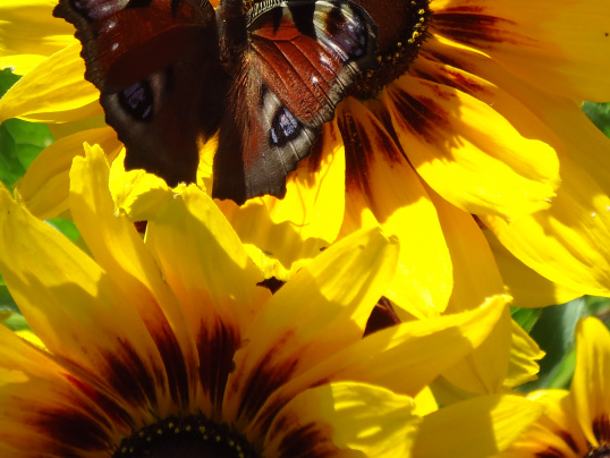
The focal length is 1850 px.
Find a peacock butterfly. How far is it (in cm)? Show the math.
Position in the image: (212, 73)
Endpoints: (53, 14), (335, 104)
Apparent size = √((335 − 53)² + (104 − 14)²) = 296 px
Physical size ≈ 4.4 cm
Depth = focal length × physical size / apparent size = 1850 × 4.4 / 296 = 27.5 cm
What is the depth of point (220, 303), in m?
0.257
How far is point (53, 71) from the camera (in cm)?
27.2
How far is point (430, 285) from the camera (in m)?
0.259
